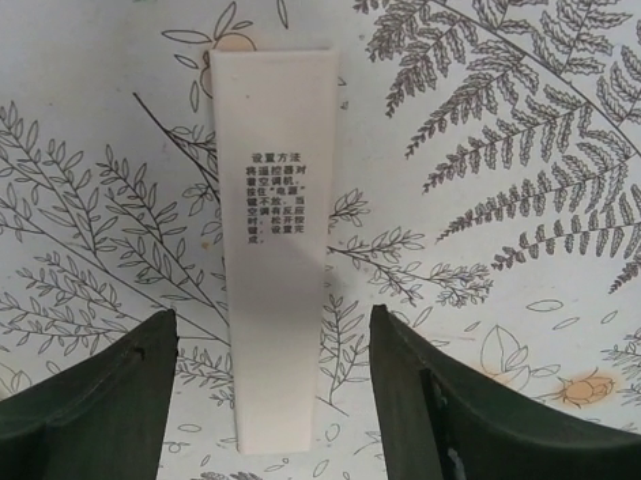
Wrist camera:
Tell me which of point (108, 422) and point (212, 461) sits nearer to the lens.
point (108, 422)

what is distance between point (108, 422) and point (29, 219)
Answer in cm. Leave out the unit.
7

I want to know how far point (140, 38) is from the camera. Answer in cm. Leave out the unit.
12

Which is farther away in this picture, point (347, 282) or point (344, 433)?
point (344, 433)

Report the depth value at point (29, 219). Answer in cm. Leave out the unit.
14

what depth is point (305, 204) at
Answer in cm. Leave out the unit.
14

